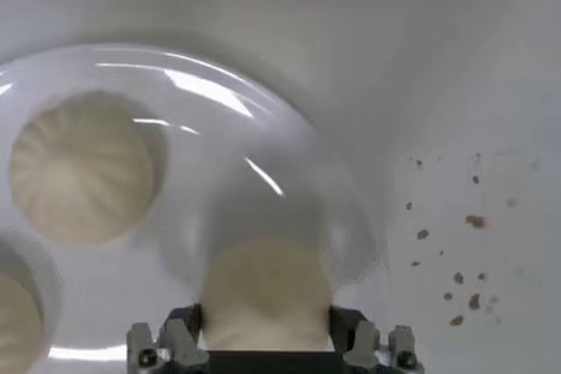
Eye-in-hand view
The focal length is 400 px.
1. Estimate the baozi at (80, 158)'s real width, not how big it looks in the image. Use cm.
approx. 7.7 cm
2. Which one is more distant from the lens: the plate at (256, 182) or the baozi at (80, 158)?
the plate
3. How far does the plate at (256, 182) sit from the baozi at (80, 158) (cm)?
approx. 10.5 cm
